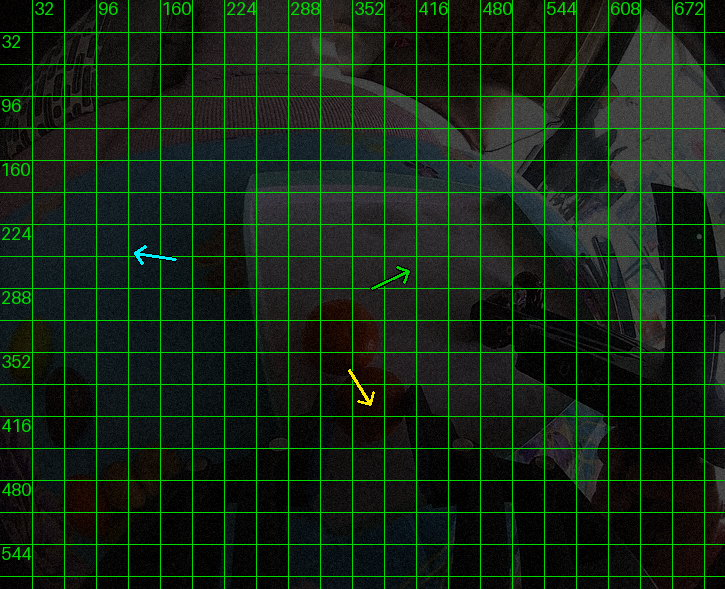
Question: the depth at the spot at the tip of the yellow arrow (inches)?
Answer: Depth: 4.6 inches.

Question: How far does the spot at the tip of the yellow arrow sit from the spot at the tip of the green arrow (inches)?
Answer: Just about 4.8 inches.

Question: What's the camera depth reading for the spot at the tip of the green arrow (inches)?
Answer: Looks like 8.2 inches.

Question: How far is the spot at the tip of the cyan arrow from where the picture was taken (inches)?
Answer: 6.0 inches, roughly.

